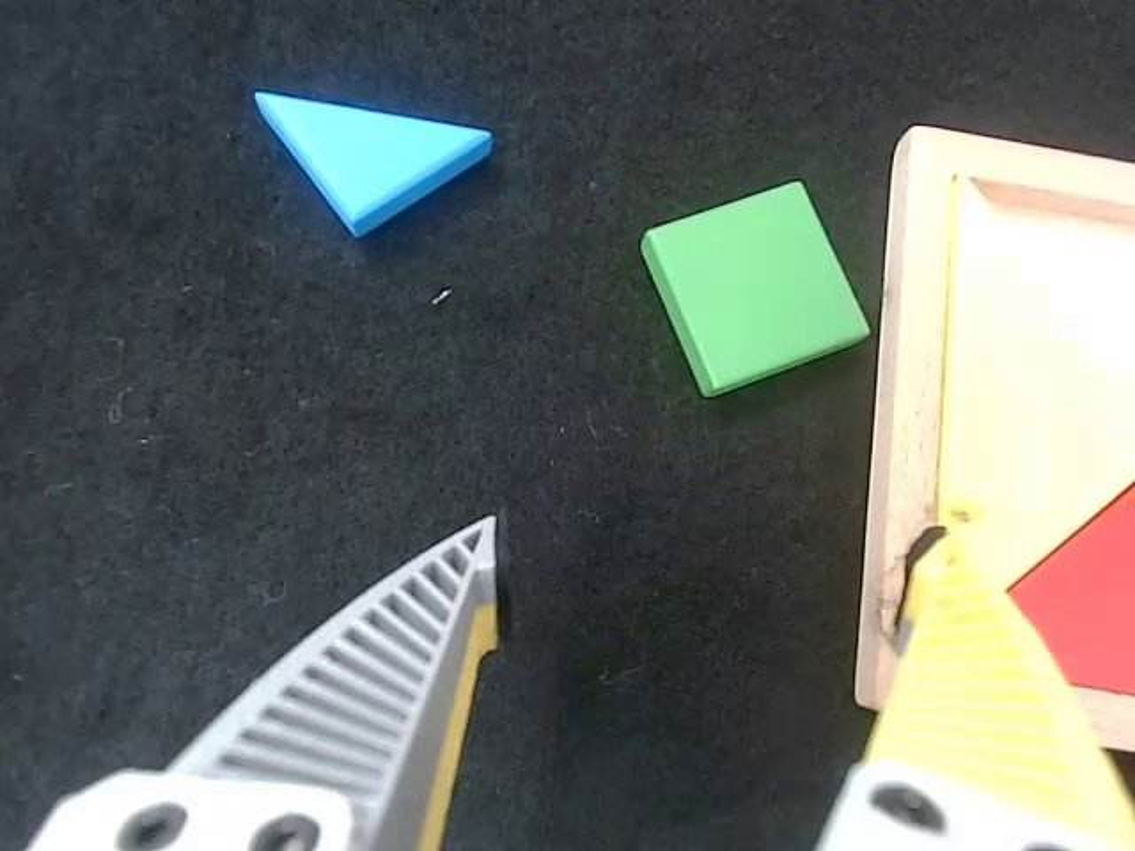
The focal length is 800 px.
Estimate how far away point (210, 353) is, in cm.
15.7
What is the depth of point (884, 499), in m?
0.159
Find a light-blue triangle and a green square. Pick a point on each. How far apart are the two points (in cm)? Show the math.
Light-blue triangle: pixel (378, 155), depth ≈ 15.9 cm
Green square: pixel (752, 284), depth ≈ 15.9 cm
Gap across the image ≈ 7.8 cm
Depth gap = 15.9 - 15.9 = 0.0 cm
Straight-line distance = √(gap across the image² + depth gap²) = √(7.8² + 0.0²) = 7.8 cm
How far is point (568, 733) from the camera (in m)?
0.149
